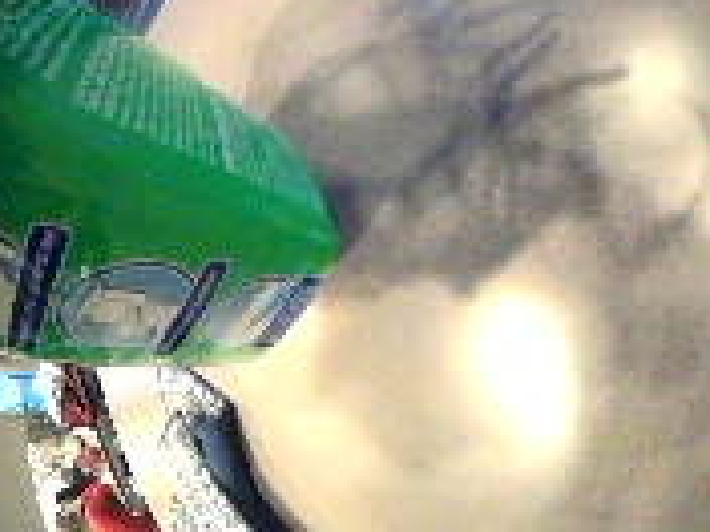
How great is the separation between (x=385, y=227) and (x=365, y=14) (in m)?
0.10

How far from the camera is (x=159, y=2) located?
4.042ft

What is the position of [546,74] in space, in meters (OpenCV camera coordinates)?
(0.064, -0.059, 0.075)

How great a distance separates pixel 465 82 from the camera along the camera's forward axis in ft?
0.30

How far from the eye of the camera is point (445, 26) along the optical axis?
0.298 feet

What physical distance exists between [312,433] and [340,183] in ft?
0.41

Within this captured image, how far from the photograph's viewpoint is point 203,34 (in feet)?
0.65

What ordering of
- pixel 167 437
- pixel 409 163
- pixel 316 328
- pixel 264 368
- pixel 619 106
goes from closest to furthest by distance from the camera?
pixel 619 106 < pixel 409 163 < pixel 316 328 < pixel 264 368 < pixel 167 437

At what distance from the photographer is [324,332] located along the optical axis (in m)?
0.14

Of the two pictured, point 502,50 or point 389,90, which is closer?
point 502,50

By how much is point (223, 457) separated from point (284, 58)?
0.826 ft

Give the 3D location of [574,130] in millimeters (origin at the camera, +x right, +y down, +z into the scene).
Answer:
(69, -38, 75)

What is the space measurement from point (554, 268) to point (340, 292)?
8.3 cm

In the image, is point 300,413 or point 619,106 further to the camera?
point 300,413

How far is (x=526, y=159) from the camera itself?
8.5 centimetres

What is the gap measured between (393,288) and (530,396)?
6.2cm

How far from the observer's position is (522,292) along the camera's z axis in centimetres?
9.1

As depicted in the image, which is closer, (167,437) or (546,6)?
(546,6)

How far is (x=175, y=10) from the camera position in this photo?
0.795 ft

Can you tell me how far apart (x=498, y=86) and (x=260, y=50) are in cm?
14.9

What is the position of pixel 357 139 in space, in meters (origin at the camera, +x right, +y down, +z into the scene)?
(0.001, -0.053, 0.120)

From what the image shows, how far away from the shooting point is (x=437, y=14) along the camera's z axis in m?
0.09

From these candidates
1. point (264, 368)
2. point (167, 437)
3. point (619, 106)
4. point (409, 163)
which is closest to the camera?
point (619, 106)
